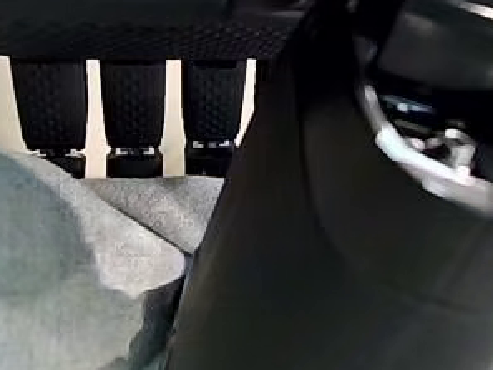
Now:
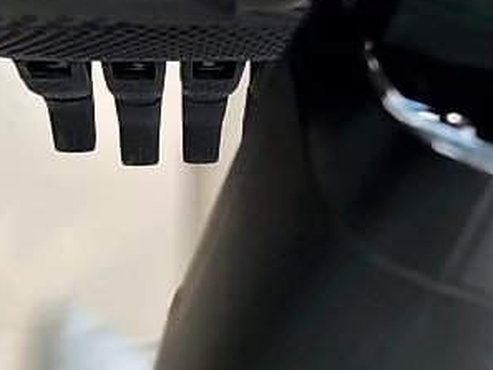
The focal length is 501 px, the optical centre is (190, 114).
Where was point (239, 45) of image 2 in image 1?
on the gripper
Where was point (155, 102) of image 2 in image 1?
on the gripper
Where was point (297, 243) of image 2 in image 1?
on the gripper
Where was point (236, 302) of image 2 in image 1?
on the gripper
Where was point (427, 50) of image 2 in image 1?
moved
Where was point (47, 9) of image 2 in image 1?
on the gripper
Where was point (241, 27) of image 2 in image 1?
on the gripper
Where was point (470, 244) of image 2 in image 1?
on the gripper
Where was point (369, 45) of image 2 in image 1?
on the gripper
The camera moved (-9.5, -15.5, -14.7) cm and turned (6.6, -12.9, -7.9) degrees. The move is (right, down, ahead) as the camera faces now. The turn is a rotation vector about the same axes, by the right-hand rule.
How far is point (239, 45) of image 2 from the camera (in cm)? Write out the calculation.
Same point in image 1: it moves with the camera, so can't triangulate
Estimated depth ≈ 9.1 cm
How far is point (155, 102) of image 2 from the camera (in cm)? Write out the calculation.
Same point in image 1: it moves with the camera, so can't triangulate
Estimated depth ≈ 15.2 cm
